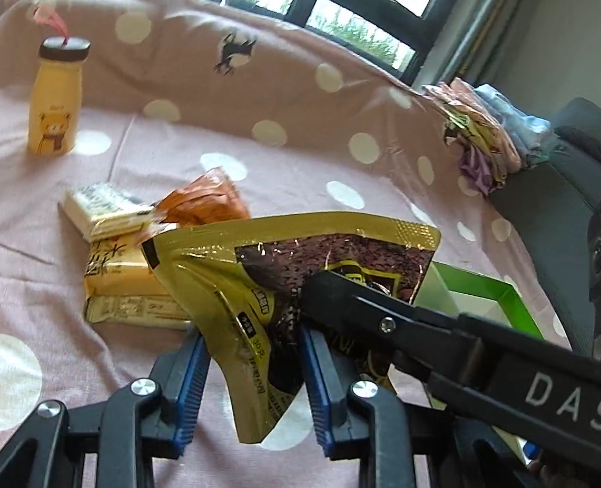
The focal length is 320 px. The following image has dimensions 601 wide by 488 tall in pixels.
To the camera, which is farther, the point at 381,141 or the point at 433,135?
the point at 433,135

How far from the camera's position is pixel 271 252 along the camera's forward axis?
0.394ft

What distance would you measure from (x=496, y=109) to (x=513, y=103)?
59.1cm

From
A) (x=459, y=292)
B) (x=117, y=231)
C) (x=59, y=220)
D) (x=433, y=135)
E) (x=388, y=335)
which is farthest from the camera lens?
(x=433, y=135)

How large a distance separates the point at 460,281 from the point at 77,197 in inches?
16.75

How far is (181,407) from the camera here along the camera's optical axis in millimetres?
69

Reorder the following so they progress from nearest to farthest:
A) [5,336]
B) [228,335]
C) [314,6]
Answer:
[228,335] < [5,336] < [314,6]

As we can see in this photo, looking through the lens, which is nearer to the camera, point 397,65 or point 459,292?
point 459,292

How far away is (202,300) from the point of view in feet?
0.357

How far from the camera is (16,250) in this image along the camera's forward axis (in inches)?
7.60

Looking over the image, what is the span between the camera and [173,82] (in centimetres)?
49.2

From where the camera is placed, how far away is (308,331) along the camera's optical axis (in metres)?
0.108

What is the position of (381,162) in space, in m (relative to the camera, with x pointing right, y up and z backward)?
(0.176, 0.172, -0.662)

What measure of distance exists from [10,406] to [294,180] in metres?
0.458

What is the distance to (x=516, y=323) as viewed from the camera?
1.228 feet

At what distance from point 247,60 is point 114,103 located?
258 millimetres

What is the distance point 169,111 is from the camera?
0.507m

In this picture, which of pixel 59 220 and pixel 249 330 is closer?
pixel 249 330

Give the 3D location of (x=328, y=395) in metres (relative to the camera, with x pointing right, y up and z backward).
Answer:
(0.008, -0.039, -0.077)

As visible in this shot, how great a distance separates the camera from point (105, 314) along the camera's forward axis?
20.2 cm

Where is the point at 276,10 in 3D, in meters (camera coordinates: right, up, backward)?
(-0.070, 0.970, -1.088)

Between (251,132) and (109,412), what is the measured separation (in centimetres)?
57.4

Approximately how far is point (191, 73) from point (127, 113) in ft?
0.469
